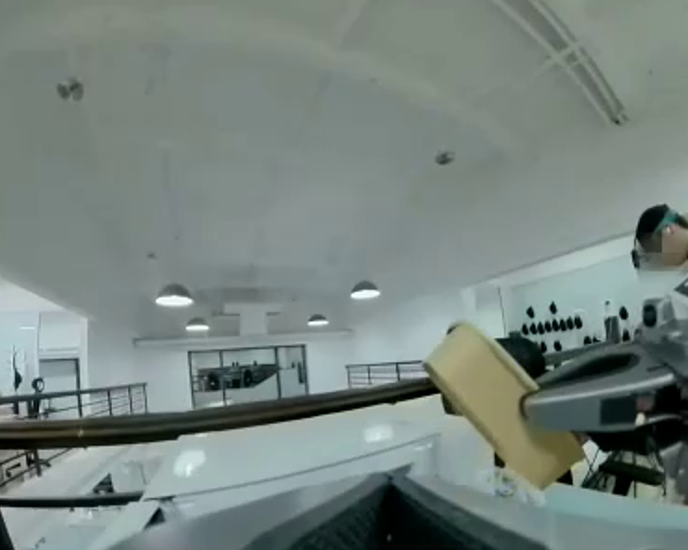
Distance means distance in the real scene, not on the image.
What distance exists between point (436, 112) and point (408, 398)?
2965 mm

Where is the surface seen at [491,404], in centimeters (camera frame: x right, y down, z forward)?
(10.2, 8.8, 16.3)

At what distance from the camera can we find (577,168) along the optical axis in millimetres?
2756

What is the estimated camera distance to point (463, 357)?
0.589ft

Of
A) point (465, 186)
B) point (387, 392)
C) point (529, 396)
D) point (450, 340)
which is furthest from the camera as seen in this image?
point (465, 186)

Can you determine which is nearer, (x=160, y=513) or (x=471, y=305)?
(x=160, y=513)

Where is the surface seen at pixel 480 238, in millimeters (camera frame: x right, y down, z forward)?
(2053, -618, 4019)

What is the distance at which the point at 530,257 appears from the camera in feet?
11.220

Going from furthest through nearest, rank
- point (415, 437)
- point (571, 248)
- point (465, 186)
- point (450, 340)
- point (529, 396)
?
1. point (465, 186)
2. point (571, 248)
3. point (415, 437)
4. point (450, 340)
5. point (529, 396)

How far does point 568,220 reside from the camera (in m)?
2.939

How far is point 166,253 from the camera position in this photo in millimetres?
4566

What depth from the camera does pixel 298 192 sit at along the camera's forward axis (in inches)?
153.42

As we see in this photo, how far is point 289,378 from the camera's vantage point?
6.530 metres

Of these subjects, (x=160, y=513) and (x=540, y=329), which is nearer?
(x=160, y=513)

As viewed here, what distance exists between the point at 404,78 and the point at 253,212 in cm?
266.2

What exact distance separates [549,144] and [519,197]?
822 millimetres

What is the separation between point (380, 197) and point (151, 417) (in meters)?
3.852

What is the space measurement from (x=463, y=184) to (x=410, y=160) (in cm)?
91.2

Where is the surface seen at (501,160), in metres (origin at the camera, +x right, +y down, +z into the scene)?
(1.979, -1.591, 3.318)

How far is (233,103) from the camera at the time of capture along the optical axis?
2.589 metres

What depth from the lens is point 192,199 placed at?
145.32 inches

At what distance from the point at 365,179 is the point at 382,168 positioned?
276 mm

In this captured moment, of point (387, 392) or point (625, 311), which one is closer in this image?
point (387, 392)
